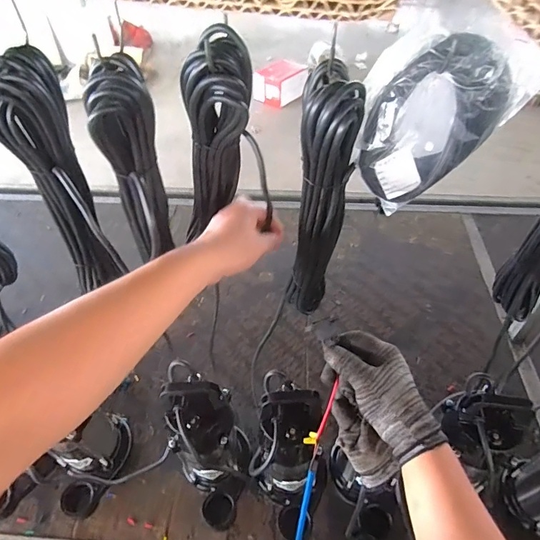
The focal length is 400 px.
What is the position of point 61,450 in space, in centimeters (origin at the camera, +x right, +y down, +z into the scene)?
(-33.0, 28.6, 64.0)

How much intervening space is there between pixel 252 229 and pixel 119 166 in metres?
0.165

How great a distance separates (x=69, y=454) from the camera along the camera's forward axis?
655 mm

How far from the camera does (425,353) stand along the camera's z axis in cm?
96.2

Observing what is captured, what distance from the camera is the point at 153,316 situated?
1.272ft

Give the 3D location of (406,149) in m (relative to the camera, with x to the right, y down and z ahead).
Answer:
(0.140, -0.123, 0.414)

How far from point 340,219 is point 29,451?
0.374m

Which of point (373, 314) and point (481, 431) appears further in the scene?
point (373, 314)

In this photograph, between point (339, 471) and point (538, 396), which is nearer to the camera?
point (339, 471)

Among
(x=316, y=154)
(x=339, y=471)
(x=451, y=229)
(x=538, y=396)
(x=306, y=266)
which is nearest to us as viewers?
(x=316, y=154)

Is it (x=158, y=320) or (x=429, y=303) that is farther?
(x=429, y=303)

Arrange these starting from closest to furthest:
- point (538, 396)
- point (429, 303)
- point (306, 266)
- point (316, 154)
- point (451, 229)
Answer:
point (316, 154) < point (306, 266) < point (538, 396) < point (429, 303) < point (451, 229)

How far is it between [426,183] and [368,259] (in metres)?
0.733

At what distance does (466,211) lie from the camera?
1.290 m

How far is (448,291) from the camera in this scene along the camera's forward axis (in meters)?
1.058

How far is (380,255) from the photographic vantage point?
1.168 metres

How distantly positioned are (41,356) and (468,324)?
94.3 cm

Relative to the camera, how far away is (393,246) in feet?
3.897

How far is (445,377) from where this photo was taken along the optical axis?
2.963 ft

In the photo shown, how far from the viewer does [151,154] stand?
43.2cm

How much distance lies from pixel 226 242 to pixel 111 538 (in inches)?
23.56

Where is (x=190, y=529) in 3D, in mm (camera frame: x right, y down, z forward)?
(-140, 456, 710)

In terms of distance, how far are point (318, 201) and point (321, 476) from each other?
495 millimetres
